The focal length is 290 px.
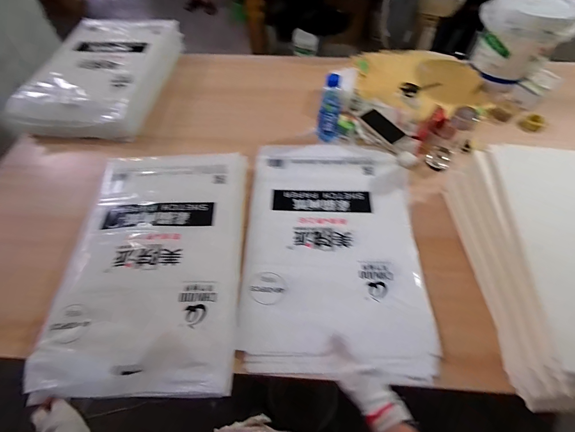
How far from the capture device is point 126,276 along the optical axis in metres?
0.633

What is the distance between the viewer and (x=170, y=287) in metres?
0.612

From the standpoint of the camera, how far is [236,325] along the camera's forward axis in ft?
1.988

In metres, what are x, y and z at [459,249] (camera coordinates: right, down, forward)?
(0.418, 0.082, 0.707)

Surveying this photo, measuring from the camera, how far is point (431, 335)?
2.033 ft

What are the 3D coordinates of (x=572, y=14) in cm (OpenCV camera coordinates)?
(86.4, -61.0, 88.2)

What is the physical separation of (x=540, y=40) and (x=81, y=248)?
4.779ft

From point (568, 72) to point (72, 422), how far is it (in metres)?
2.124

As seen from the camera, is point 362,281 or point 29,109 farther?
point 29,109

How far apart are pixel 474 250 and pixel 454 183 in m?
0.192

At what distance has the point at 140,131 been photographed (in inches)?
38.10

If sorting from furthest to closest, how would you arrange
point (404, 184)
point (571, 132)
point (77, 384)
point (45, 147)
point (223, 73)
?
point (571, 132)
point (223, 73)
point (45, 147)
point (404, 184)
point (77, 384)

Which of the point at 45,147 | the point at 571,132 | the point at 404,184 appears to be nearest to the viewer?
the point at 404,184

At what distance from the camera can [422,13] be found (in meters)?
1.135

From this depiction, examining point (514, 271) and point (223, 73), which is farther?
point (223, 73)

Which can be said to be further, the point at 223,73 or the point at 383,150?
the point at 223,73

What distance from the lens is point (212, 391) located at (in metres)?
0.556

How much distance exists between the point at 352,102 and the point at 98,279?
0.893 metres

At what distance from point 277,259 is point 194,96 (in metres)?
0.734

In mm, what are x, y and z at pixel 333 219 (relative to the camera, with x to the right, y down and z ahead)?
(124, 9, 782)

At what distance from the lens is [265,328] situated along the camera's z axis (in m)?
0.624

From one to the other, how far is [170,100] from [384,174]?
0.792 metres

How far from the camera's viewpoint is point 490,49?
3.315ft
